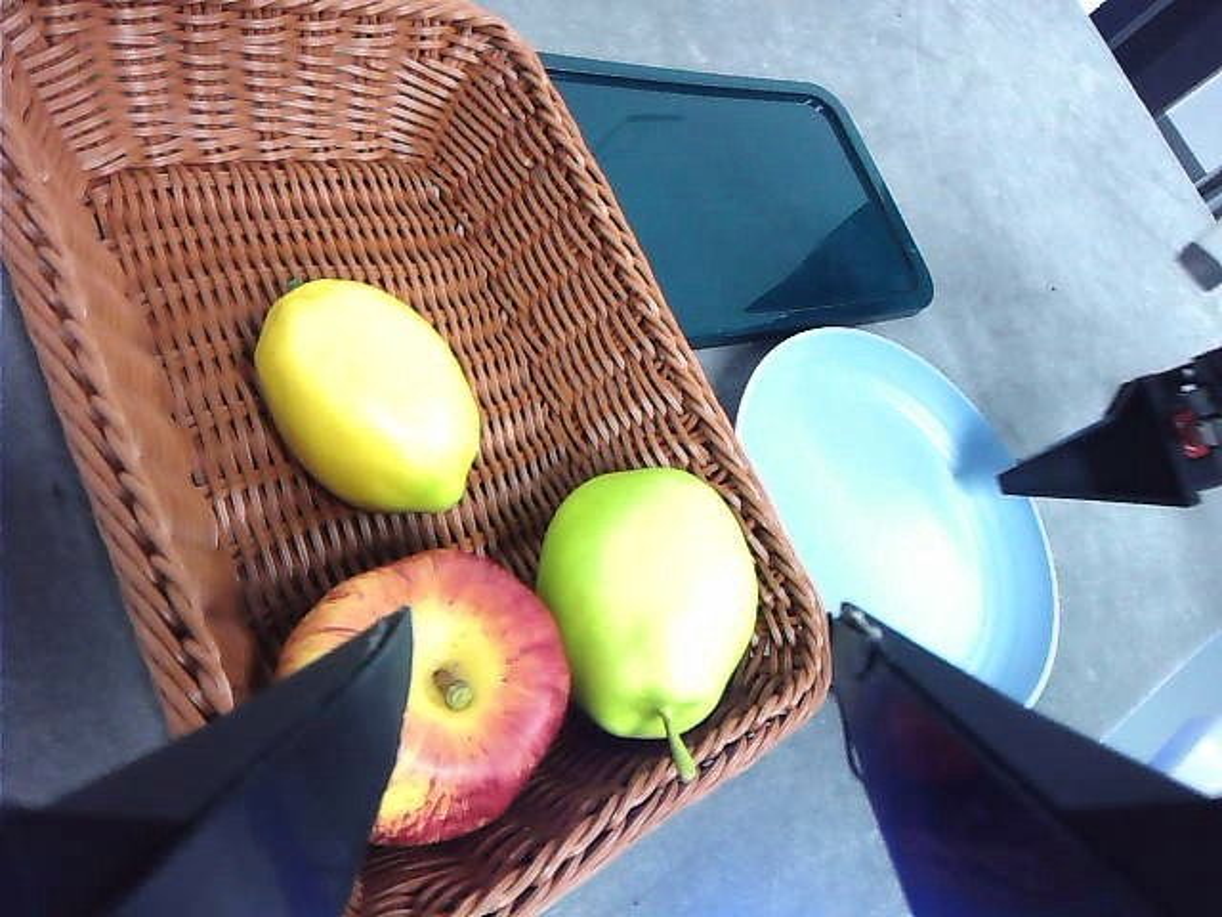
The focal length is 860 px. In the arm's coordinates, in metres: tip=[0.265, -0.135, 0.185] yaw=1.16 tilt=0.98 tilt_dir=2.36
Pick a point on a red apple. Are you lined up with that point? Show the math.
Red apple: at (449, 686)
Where the gripper would land, going straight down: (353, 824)
Error right in the image: about 0.004 m
Error up in the image: about 0.024 m
Image right, in the arm's axes = (cos(yaw), sin(yaw)) = (cos(1.16), sin(1.16)) = (0.399, 0.917)
Image up, in the arm's axes = (-sin(yaw), cos(yaw)) = (-0.917, 0.399)
Move = error right * image right + error up * image up = 0.004 * (0.399, 0.917) + 0.024 * (-0.917, 0.399) = (-0.020, 0.013) m
Target = tip + move = (0.265, -0.135) + (-0.020, 0.013) = (0.245, -0.122) m
Distance to move = sqrt((-0.020)^2 + 0.013^2) = 0.024 m
Lined up (within 0.02 m)? 0.024 >= 0.02, so no
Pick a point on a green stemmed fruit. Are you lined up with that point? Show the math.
Green stemmed fruit: at (652, 593)
Where the gripper would land, going straight down: (353, 824)
Error right in the image: about 0.058 m
Error up in the image: about 0.056 m
Image right, in the arm's axes = (cos(yaw), sin(yaw)) = (cos(1.16), sin(1.16)) = (0.399, 0.917)
Image up, in the arm's axes = (-sin(yaw), cos(yaw)) = (-0.917, 0.399)
Move = error right * image right + error up * image up = 0.058 * (0.399, 0.917) + 0.056 * (-0.917, 0.399) = (-0.028, 0.076) m
Target = tip + move = (0.265, -0.135) + (-0.028, 0.076) = (0.237, -0.059) m
Distance to move = sqrt((-0.028)^2 + 0.076^2) = 0.081 m
Lined up (within 0.02 m)? 0.081 >= 0.02, so no
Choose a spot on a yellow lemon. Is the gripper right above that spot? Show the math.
Yellow lemon: at (369, 392)
Where the gripper would land, going straight down: (353, 824)
Error right in the image: about -0.025 m
Error up in the image: about 0.108 m
Image right, in the arm's axes = (cos(yaw), sin(yaw)) = (cos(1.16), sin(1.16)) = (0.399, 0.917)
Image up, in the arm's axes = (-sin(yaw), cos(yaw)) = (-0.917, 0.399)
Move = error right * image right + error up * image up = -0.025 * (0.399, 0.917) + 0.108 * (-0.917, 0.399) = (-0.109, 0.020) m
Target = tip + move = (0.265, -0.135) + (-0.109, 0.020) = (0.156, -0.115) m
Distance to move = sqrt((-0.109)^2 + 0.020^2) = 0.111 m
Lined up (within 0.02 m)? 0.111 >= 0.02, so no
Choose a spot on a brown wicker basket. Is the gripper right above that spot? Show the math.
Brown wicker basket: at (573, 346)
Where the gripper would land, going straight down: (353, 824)
Error right in the image: about 0.050 m
Error up in the image: about 0.170 m
Image right, in the arm's axes = (cos(yaw), sin(yaw)) = (cos(1.16), sin(1.16)) = (0.399, 0.917)
Image up, in the arm's axes = (-sin(yaw), cos(yaw)) = (-0.917, 0.399)
Move = error right * image right + error up * image up = 0.050 * (0.399, 0.917) + 0.170 * (-0.917, 0.399) = (-0.136, 0.114) m
Target = tip + move = (0.265, -0.135) + (-0.136, 0.114) = (0.129, -0.021) m
Distance to move = sqrt((-0.136)^2 + 0.114^2) = 0.177 m
Lined up (within 0.02 m)? 0.177 >= 0.02, so no
